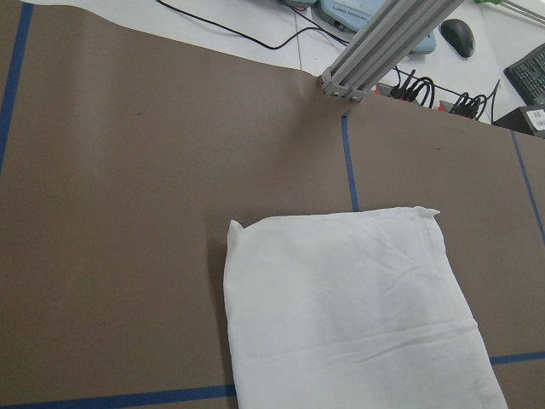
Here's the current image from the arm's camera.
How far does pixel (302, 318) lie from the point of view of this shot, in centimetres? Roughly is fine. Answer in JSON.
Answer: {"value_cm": 43}
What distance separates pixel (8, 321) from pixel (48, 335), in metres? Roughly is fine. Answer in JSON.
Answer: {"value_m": 0.03}
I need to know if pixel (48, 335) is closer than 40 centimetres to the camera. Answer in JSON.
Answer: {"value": true}
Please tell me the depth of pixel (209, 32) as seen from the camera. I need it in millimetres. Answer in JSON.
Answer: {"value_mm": 655}
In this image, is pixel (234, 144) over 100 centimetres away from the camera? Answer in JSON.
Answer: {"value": false}
